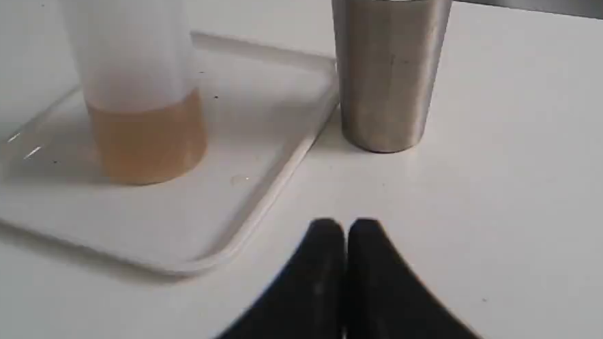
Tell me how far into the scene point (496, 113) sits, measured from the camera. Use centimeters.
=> 47.3cm.
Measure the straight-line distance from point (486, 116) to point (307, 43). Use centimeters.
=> 18.7cm.
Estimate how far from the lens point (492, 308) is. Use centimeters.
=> 33.0cm.
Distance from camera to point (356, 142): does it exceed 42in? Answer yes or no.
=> No.
